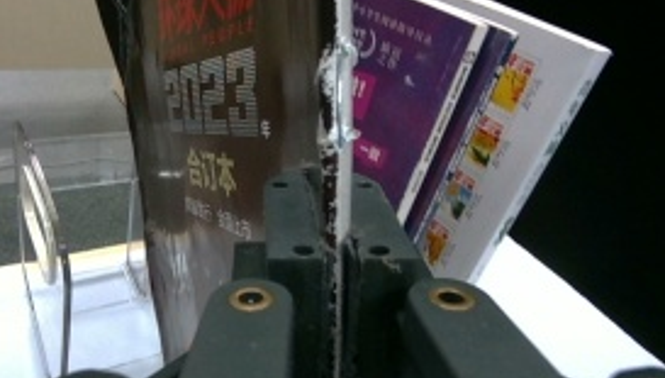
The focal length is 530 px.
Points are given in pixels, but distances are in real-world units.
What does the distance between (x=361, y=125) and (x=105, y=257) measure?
26.8 cm

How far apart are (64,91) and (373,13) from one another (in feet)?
6.847

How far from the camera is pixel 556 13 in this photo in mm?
1154

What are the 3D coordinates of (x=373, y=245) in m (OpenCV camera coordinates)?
(0.006, 0.009, 0.085)

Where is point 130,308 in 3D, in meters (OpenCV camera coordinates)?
(-0.154, 0.091, 0.390)

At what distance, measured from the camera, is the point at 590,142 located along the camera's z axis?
44.59 inches

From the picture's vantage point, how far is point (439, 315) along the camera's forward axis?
0.229 feet

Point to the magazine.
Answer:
(247, 79)

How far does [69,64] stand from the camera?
4.681 feet

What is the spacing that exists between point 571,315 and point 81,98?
195.8cm

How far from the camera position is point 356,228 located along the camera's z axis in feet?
0.294

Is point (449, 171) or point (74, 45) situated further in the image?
point (74, 45)

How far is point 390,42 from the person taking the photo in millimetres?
251

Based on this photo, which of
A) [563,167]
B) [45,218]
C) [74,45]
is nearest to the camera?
[45,218]

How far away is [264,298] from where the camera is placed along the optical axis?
70 mm

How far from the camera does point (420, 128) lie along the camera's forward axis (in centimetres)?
24.8

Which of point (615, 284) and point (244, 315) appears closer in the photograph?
point (244, 315)

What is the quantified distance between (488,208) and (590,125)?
93.0 centimetres
